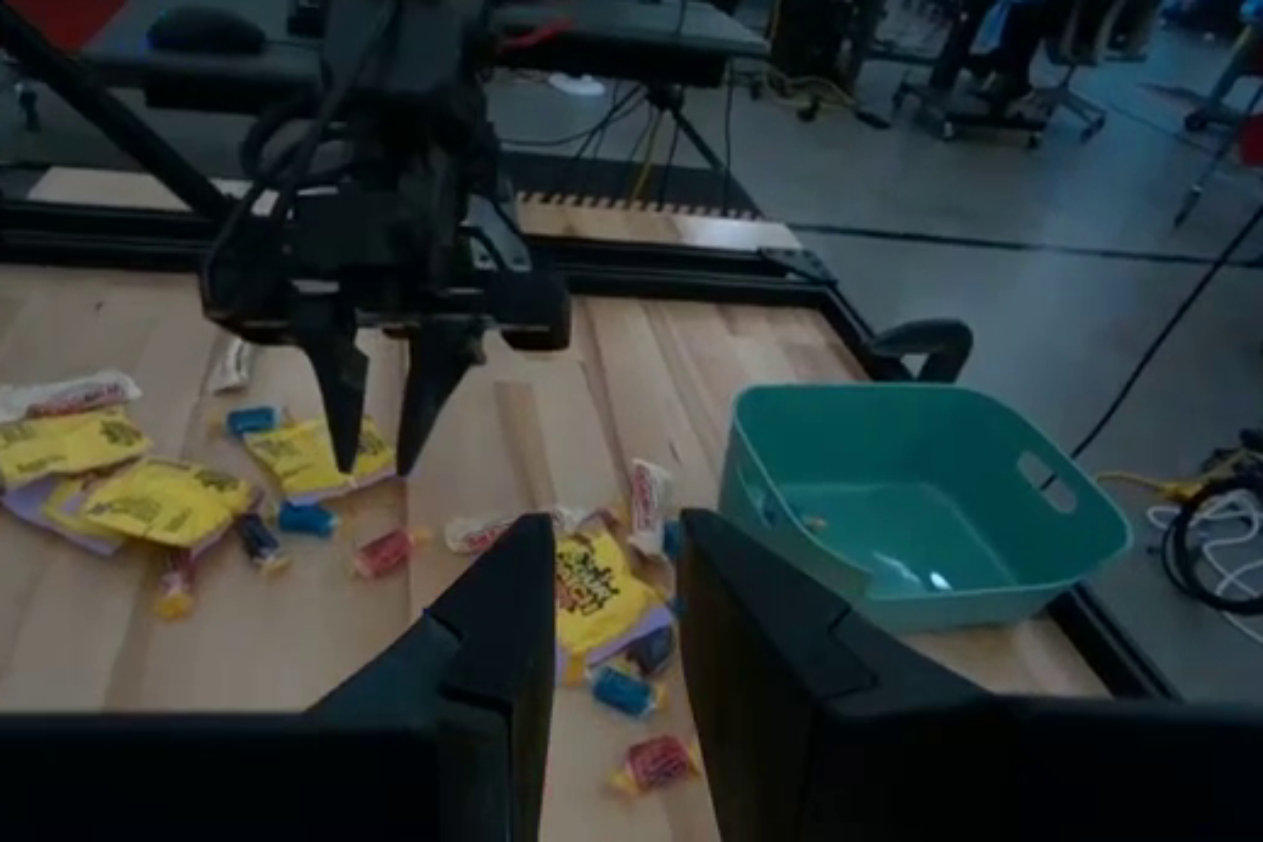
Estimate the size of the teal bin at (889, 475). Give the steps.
True size ≈ 21.8 cm
Edges: (721, 508), (1113, 508)
Size in pixels = 1113 - 721 = 392 px
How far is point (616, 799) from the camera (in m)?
0.352
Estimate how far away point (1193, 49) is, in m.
4.652
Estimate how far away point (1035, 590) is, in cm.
41.9
